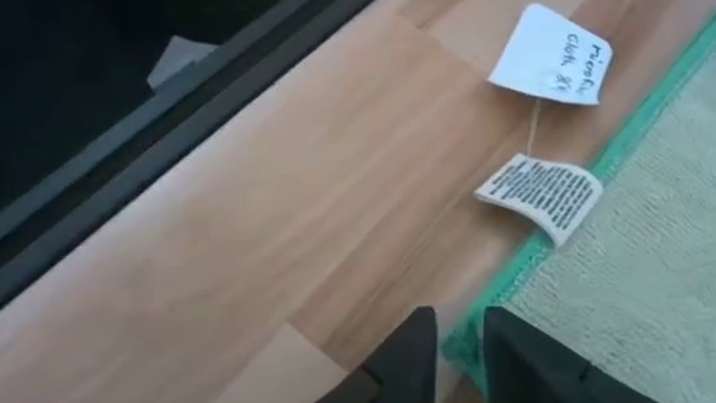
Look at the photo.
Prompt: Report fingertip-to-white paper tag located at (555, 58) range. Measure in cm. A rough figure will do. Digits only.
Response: 10

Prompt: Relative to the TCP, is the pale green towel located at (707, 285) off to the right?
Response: yep

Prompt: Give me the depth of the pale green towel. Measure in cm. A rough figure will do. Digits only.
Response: 14

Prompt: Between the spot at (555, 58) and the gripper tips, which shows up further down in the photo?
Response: the gripper tips

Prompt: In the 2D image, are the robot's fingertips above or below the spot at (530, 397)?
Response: above

